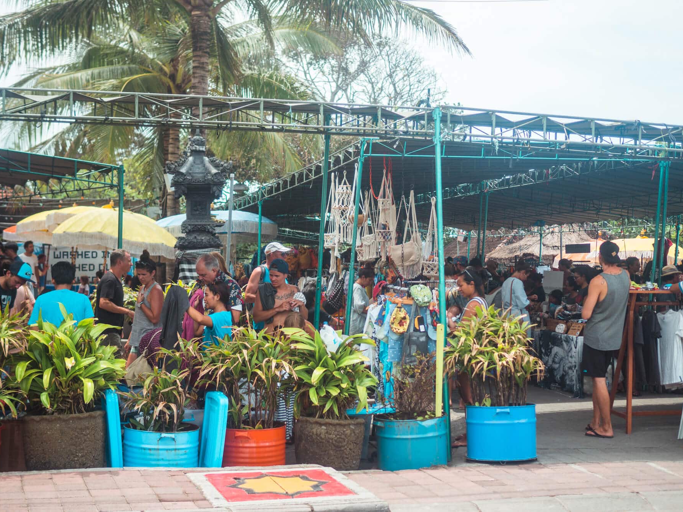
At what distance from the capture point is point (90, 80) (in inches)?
726

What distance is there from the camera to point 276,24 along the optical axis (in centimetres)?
1723

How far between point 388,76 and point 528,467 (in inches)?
1043

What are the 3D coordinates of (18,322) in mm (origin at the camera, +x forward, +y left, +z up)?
(5251, 2452, -502)

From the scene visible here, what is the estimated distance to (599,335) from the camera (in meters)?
6.73

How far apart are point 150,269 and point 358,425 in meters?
2.59

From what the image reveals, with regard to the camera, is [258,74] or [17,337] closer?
[17,337]

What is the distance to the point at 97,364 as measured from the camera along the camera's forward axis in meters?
5.03

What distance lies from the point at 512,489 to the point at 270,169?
17.6 metres

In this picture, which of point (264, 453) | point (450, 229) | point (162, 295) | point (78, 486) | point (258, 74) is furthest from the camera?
point (450, 229)

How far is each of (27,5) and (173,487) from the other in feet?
40.3

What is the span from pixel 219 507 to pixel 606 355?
167 inches

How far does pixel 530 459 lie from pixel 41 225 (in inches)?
454

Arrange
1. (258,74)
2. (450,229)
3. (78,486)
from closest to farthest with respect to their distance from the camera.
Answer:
(78,486), (258,74), (450,229)

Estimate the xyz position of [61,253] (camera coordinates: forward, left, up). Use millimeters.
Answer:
(17989, 7288, 60)

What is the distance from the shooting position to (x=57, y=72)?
20701 mm

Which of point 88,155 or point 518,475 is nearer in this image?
point 518,475

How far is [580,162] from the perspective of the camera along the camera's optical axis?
38.4ft

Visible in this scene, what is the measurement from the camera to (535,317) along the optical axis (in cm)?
1113

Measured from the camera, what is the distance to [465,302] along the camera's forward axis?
28.7 ft

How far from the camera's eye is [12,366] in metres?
5.03

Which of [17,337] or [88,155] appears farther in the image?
[88,155]

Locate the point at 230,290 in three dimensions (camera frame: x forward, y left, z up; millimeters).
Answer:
(6326, 1018, -316)
